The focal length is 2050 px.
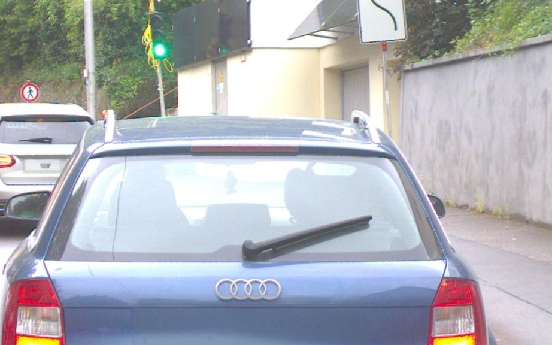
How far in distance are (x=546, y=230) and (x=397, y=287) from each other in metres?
13.9

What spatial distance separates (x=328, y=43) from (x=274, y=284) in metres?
31.4

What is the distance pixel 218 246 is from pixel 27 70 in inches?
1932

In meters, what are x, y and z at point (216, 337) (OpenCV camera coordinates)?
(-0.17, 0.48, 6.05)

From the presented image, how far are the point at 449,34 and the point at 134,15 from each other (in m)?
20.8

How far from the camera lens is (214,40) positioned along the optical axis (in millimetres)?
40489

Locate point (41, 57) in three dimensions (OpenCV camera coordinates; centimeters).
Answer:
(-616, -300, 5394)

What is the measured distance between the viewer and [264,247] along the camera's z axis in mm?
6150

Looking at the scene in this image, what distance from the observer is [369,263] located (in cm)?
610

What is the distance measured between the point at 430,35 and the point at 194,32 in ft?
68.8

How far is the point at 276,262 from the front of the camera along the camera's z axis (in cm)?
611

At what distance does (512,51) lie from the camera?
22217 mm

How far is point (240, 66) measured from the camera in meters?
39.2

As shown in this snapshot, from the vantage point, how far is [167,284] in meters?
6.08

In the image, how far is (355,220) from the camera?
6.81m

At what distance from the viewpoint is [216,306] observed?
6.06 meters

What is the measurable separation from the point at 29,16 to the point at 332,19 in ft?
56.3

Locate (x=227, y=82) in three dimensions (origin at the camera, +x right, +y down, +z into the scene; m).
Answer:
(-0.94, -1.74, 39.82)
